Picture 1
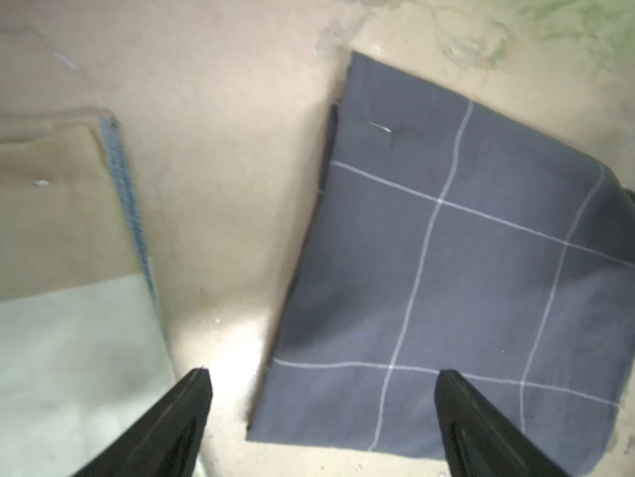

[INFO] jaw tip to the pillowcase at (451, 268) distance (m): 0.097
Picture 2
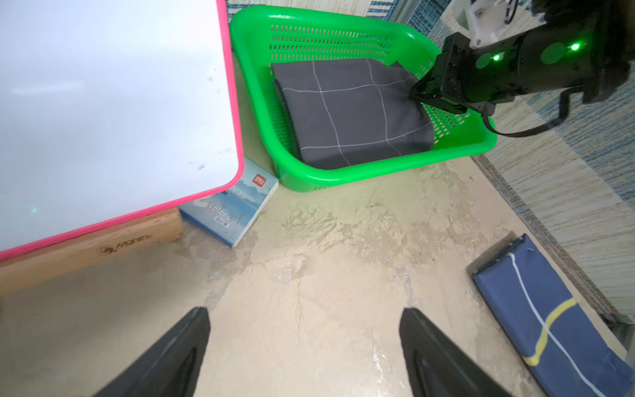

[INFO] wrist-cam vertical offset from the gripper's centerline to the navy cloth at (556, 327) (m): down by 0.220
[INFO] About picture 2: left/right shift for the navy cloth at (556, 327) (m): right by 0.361
